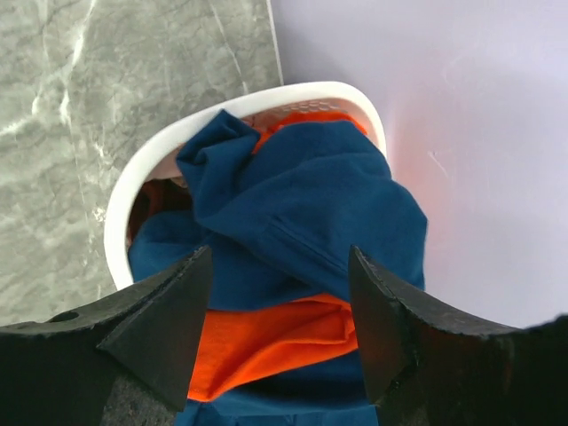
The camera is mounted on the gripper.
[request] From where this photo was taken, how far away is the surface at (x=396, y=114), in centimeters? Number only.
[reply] 28.8
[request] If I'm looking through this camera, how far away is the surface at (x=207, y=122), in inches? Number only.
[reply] 7.9
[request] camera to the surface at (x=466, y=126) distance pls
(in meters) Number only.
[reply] 0.247
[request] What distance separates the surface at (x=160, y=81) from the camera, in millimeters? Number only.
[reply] 261
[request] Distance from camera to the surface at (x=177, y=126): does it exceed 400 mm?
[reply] no
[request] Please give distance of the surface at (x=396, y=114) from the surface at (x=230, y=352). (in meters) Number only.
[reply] 0.224
